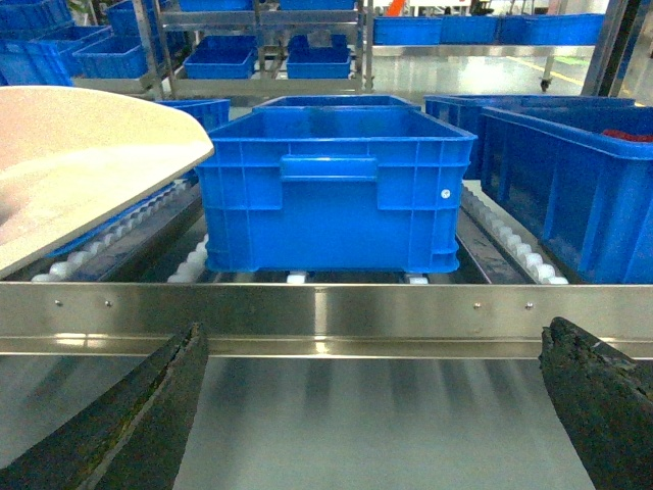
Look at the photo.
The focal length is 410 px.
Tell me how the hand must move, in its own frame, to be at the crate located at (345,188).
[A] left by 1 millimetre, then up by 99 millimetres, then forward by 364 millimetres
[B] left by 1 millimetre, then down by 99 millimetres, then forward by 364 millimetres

[B]

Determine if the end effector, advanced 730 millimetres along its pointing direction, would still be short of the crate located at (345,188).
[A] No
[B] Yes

[A]

